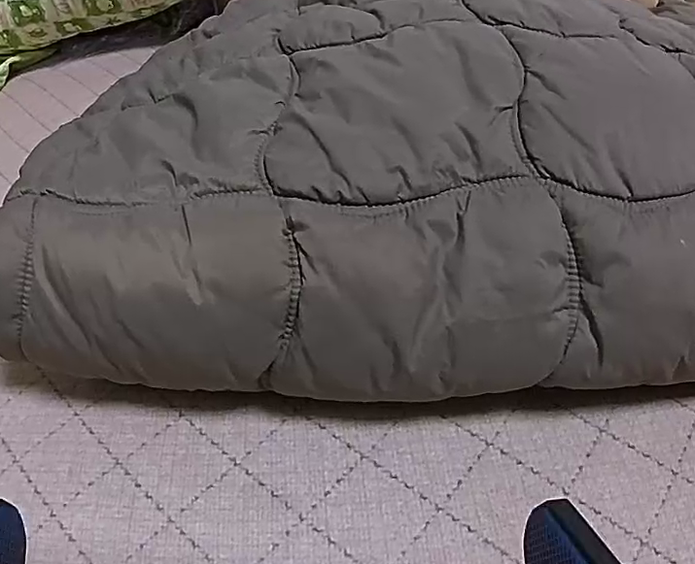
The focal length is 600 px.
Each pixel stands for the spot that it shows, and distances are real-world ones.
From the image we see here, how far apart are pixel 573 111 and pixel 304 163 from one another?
10.8 cm

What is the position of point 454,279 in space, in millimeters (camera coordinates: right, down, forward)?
(35, -1, 195)

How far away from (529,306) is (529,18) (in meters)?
0.15

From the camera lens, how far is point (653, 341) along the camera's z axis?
7.60 inches

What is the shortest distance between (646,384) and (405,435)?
9.7 cm

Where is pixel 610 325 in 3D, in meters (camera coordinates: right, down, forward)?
(0.092, 0.014, 0.194)

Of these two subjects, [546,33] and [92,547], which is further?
[546,33]

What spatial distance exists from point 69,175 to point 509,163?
0.563 ft

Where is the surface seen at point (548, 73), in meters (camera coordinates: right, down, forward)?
(0.085, -0.088, 0.231)

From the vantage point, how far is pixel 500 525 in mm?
190

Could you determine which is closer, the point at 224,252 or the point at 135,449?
the point at 224,252

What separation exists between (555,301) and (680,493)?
0.09 m

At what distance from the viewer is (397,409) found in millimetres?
233

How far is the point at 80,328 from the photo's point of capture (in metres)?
0.20

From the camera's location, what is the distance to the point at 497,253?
196 mm

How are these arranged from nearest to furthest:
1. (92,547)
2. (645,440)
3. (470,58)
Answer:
(92,547)
(645,440)
(470,58)

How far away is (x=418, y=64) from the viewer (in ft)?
0.77

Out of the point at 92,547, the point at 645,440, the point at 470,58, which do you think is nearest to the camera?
the point at 92,547

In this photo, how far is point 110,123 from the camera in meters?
0.26

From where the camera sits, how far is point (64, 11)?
60.8cm

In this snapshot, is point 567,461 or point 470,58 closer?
point 567,461

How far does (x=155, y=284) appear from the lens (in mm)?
194

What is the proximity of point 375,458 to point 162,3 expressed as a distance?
0.63 metres
